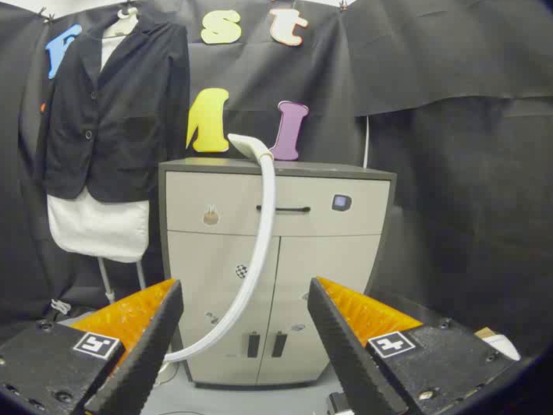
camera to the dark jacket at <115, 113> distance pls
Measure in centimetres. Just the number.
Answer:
51.9
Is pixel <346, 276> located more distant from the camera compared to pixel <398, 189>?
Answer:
No.
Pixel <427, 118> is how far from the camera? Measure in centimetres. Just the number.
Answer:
67.6
